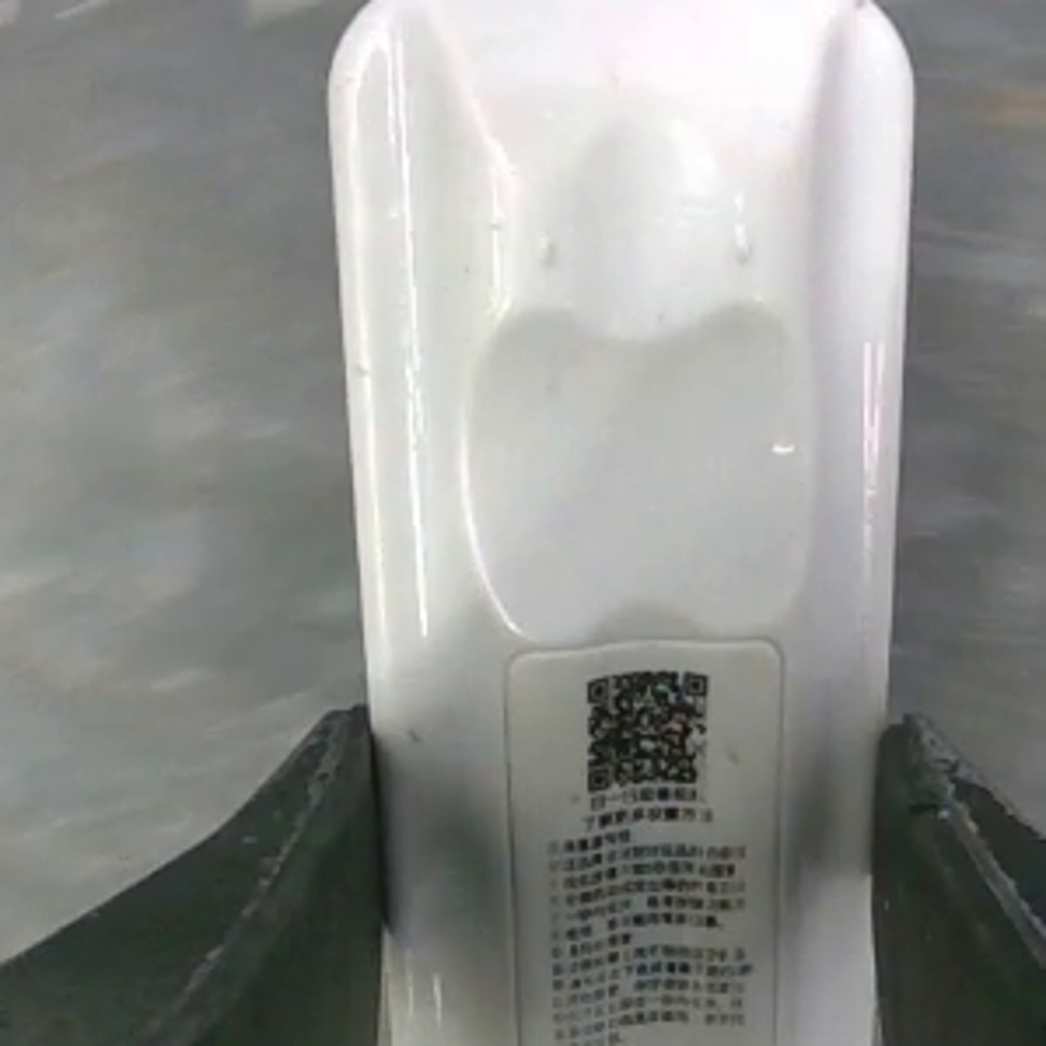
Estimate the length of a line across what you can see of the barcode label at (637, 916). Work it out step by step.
Real span ≈ 2.3 cm
Edge pixels: (519, 916), (774, 916)
Span in the image = 774 − 519 = 255 px
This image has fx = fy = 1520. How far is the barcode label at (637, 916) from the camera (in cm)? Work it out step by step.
Depth = focal length × real span ÷ span in the image = 1520 × 2.3 ÷ 255 = 13.7 cm
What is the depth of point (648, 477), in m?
0.126
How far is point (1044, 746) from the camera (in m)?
0.243
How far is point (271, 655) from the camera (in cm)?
22.1
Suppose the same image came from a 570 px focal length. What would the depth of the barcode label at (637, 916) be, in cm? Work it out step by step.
Depth = focal length × real span ÷ span in the image = 570 × 2.3 ÷ 255 = 5.1 cm
